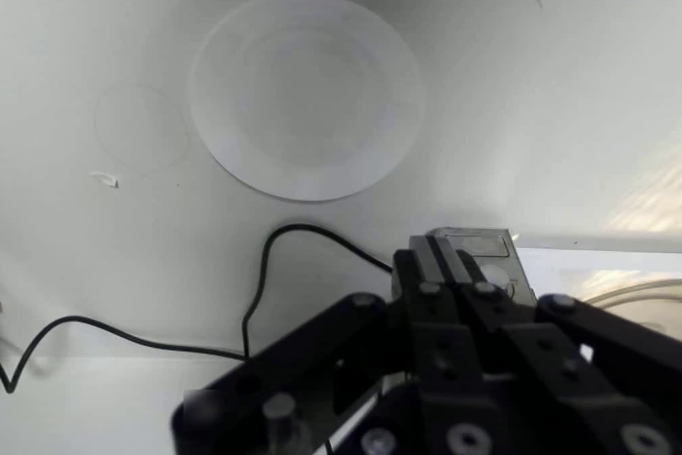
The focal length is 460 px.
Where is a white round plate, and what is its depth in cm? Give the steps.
Location: (305, 91)
Opposite edges: (200, 50), (412, 143)
Span in the image = sqrt((412 - 200)^2 + (143 - 50)^2) = 232 px
True span ≈ 19.0 cm
Distance from the camera = focal length * true span / span in the image = 460 * 19.0 / 232 = 37.7 cm
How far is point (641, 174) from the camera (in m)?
0.45
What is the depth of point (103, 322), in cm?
61.7
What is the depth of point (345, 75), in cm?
37.0
